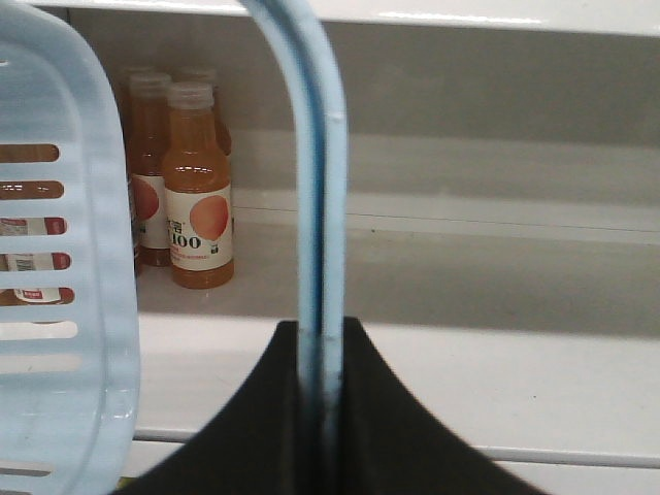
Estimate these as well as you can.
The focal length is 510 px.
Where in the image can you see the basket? 63,259
